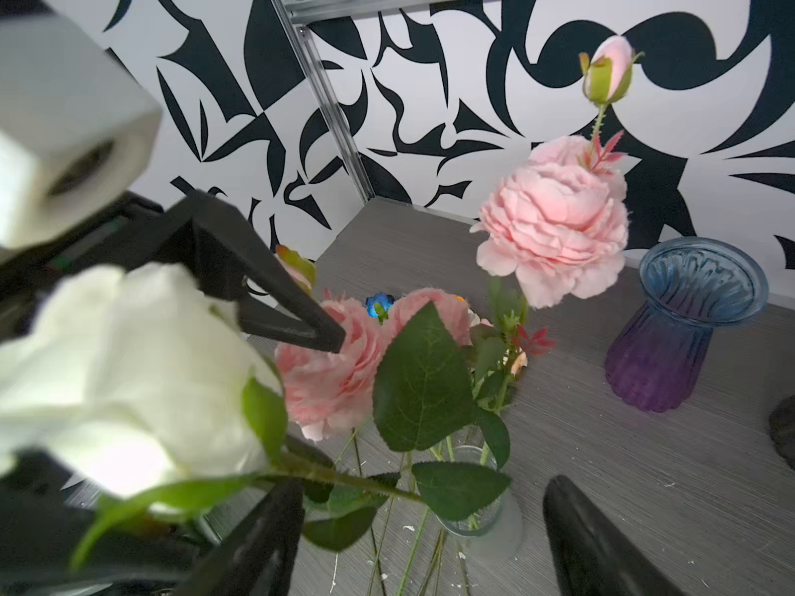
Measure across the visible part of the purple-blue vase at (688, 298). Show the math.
True size ~ 22.8 cm
Edge pixels: (612, 390), (733, 246)
Size in pixels = sqrt((733 - 612)**2 + (390 - 246)**2) = 188 px
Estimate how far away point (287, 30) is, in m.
0.68
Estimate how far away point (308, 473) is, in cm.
9.8
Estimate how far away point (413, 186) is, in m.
0.85
